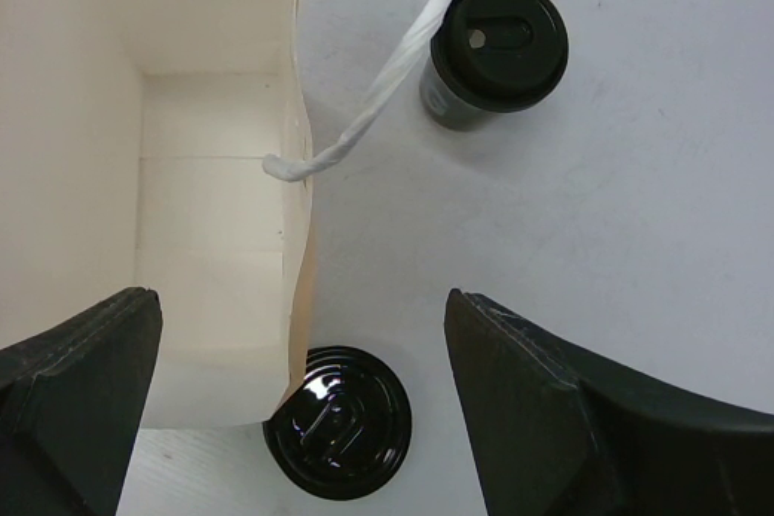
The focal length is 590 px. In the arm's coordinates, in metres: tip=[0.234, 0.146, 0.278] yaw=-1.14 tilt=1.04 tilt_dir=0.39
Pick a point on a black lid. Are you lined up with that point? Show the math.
Black lid: at (340, 436)
Spot straight below the gripper: (271, 289)
Gap right in the image ≈ 0.043 m
Gap up in the image ≈ -0.093 m
Image right, in the arm's axes = (cos(yaw), sin(yaw)) = (cos(-1.14), sin(-1.14)) = (0.418, -0.909)
Image up, in the arm's axes = (-sin(yaw), cos(yaw)) = (0.909, 0.418)
Move = gap right * image right + gap up * image up = 0.043 * (0.418, -0.909) + (-0.093) * (0.909, 0.418) = (-0.067, -0.078) m
Goal = tip + move = (0.234, 0.146) + (-0.067, -0.078) = (0.167, 0.068) m
Length of the move = sqrt((-0.067)^2 + (-0.078)^2) = 0.103 m
Lined up (within 0.02 m)? 0.103 >= 0.02, so no
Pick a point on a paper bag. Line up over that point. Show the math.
Paper bag: at (70, 183)
Spot straight below the gripper: (271, 289)
Gap right in the image ≈ -0.101 m
Gap up in the image ≈ 0.048 m
Image right, in the arm's axes = (cos(yaw), sin(yaw)) = (cos(-1.14), sin(-1.14)) = (0.418, -0.909)
Image up, in the arm's axes = (-sin(yaw), cos(yaw)) = (0.909, 0.418)
Move = gap right * image right + gap up * image up = -0.101 * (0.418, -0.909) + 0.048 * (0.909, 0.418) = (0.001, 0.112) m
Goal = tip + move = (0.234, 0.146) + (0.001, 0.112) = (0.235, 0.258) m
Length of the move = sqrt(0.001^2 + 0.112^2) = 0.112 m
Lined up to begin with (within 0.02 m)? 0.112 >= 0.02, so no
